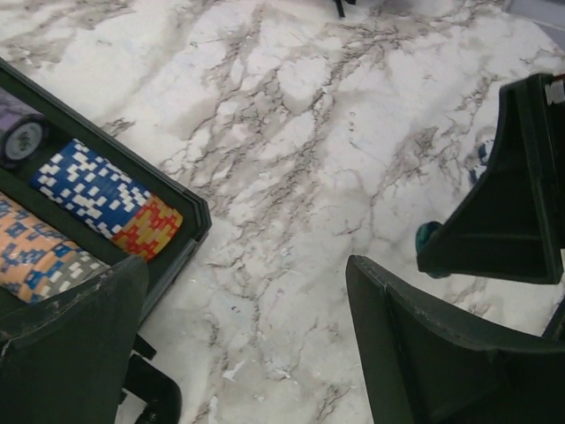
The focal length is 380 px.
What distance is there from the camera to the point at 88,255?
0.21 metres

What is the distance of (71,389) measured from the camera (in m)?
0.09

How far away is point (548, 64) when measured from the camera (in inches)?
20.75

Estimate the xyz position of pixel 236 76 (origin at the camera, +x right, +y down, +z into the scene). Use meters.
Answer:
(-0.044, -0.127, 0.358)

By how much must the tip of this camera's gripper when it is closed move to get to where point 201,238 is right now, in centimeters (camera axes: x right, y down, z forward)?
(-3.8, -0.4, 9.1)

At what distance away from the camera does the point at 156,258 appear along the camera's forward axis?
0.22 m

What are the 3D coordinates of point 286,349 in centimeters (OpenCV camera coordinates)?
(0.3, 10.2, 28.2)

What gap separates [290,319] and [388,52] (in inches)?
12.58

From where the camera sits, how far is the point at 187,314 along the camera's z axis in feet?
0.88

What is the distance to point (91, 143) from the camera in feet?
0.78

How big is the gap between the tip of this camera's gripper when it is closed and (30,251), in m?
0.12

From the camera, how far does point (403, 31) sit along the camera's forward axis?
1.502 feet

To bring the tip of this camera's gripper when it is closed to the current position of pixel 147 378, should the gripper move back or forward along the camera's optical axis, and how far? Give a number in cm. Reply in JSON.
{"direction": "forward", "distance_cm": 6.9}

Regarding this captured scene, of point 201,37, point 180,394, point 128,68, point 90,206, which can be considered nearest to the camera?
point 90,206

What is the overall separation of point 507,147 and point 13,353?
0.700 feet

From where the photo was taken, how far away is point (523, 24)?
0.54 m

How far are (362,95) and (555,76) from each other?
0.22 m

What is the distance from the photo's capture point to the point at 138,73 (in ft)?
1.07

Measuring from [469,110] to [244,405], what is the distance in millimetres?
389

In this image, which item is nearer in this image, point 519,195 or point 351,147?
point 519,195

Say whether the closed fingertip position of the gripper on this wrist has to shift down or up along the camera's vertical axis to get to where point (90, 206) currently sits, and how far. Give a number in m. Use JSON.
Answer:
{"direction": "up", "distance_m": 0.024}

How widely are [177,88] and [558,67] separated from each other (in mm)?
515

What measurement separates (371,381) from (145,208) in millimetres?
158

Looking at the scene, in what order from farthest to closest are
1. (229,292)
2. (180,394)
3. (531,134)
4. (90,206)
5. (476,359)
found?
1. (229,292)
2. (180,394)
3. (90,206)
4. (531,134)
5. (476,359)

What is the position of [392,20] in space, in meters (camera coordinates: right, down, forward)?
(0.130, -0.227, 0.459)

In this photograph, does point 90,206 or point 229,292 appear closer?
point 90,206
